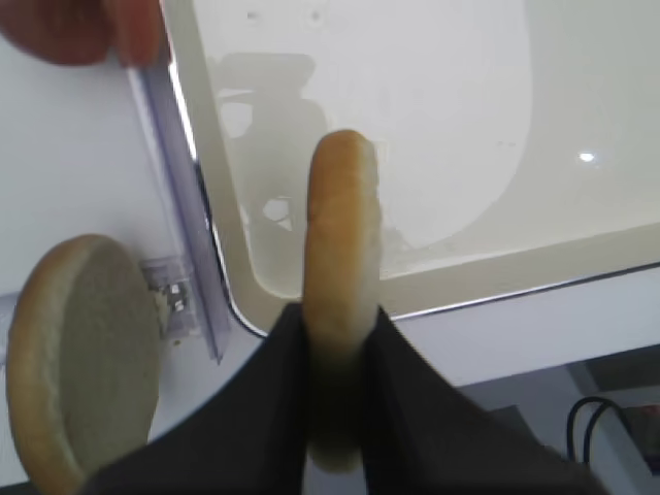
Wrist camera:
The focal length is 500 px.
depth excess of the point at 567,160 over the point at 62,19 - 8.0 centimeters
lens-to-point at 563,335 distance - 27.3 centimeters
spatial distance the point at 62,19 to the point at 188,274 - 11.6 centimeters
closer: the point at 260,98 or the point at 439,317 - the point at 260,98
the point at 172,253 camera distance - 23.3 centimeters
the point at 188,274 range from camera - 23.4 centimeters
